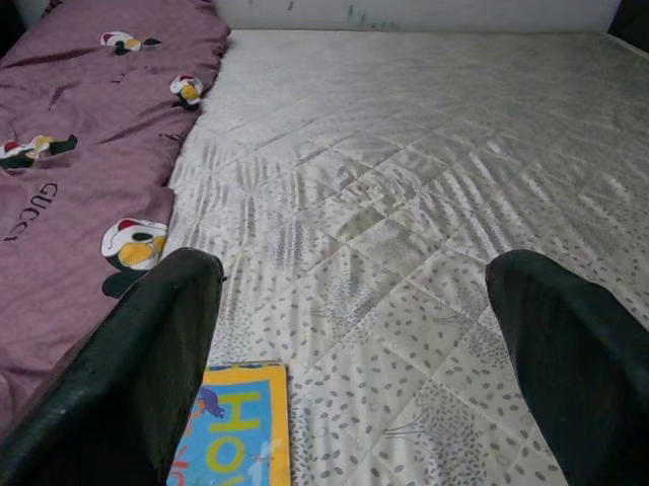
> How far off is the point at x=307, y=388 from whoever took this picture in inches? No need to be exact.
16
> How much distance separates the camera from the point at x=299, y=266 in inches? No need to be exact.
21
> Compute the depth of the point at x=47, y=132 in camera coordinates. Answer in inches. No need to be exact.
28
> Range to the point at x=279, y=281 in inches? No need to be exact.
20
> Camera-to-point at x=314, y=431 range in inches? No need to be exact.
15
